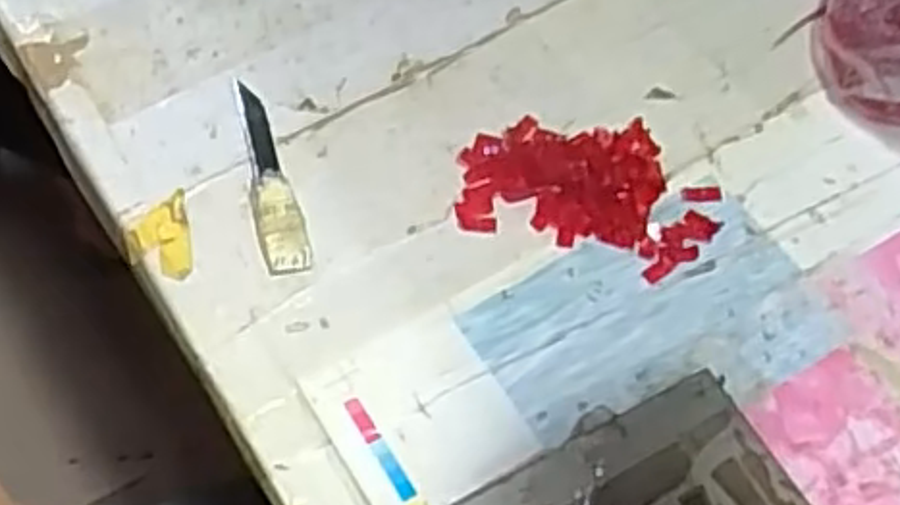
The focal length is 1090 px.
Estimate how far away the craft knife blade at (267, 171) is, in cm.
37.4
